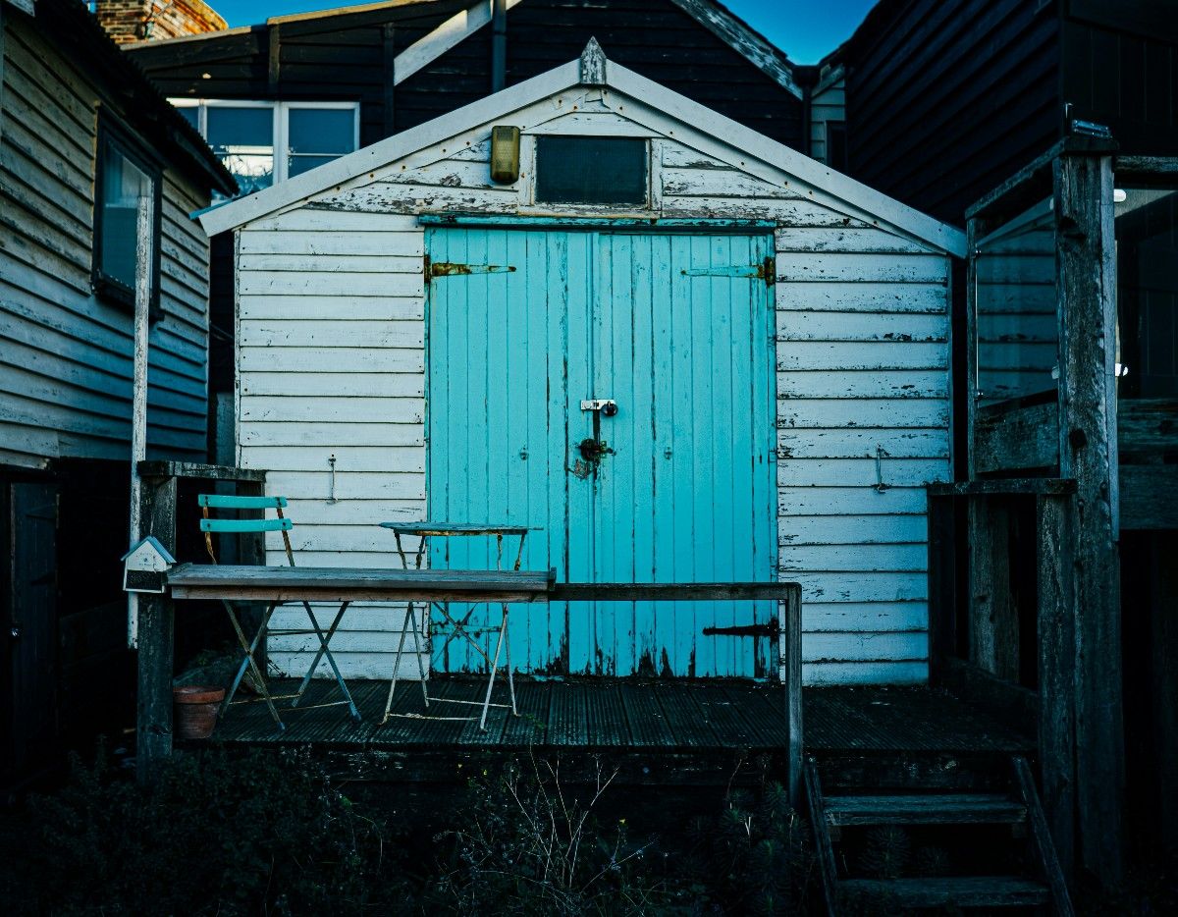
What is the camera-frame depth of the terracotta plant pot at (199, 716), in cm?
391.6
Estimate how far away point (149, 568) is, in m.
3.717
